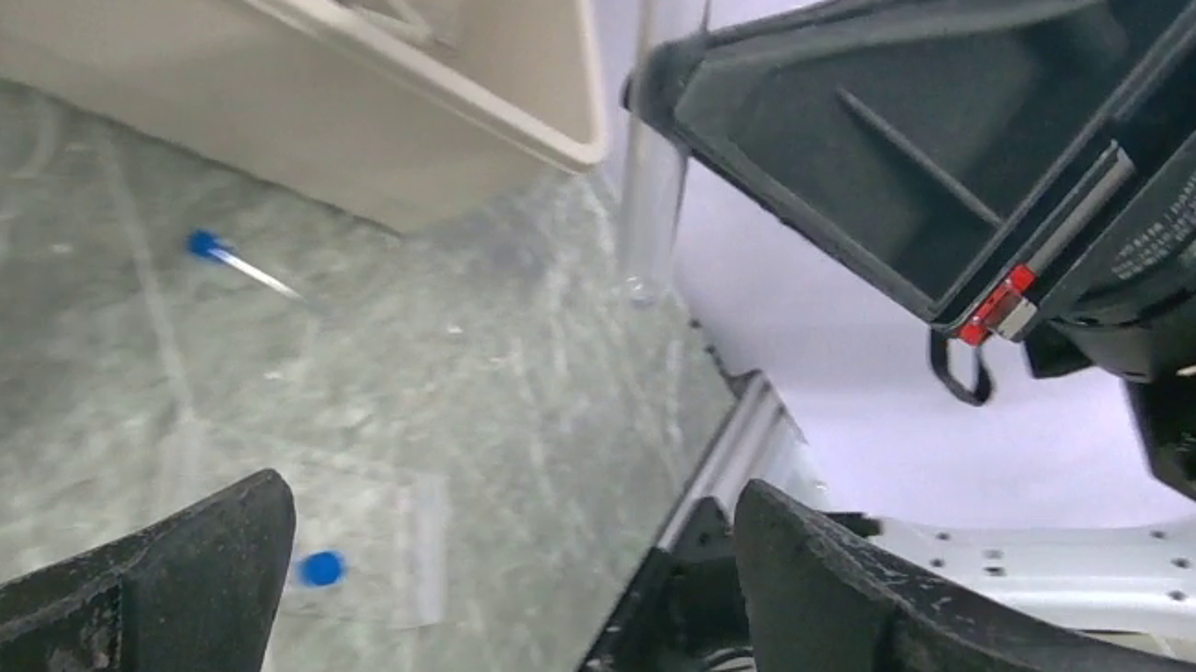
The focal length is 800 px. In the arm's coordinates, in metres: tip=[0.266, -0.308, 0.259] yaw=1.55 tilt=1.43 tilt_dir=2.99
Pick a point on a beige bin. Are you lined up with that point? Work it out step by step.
Beige bin: pixel (400, 102)
Going straight down, the gripper lands at: (81, 654)
Gap right in the picture ≈ 0.032 m
Gap up in the picture ≈ 0.228 m
Picture right, in the arm's axes = (cos(yaw), sin(yaw)) = (cos(1.55), sin(1.55)) = (0.021, 1.000)
Picture up, in the arm's axes = (-sin(yaw), cos(yaw)) = (-1.000, 0.021)
Move = gap right × picture right + gap up × picture up = 0.032 × (0.021, 1.000) + 0.228 × (-1.000, 0.021) = (-0.227, 0.037) m
New position = tip + move = (0.266, -0.308) + (-0.227, 0.037) = (0.039, -0.271) m
Distance to move = √((-0.227)² + 0.037²) = 0.230 m
Lined up (within 0.02 m)? 0.230 ≥ 0.02, so no
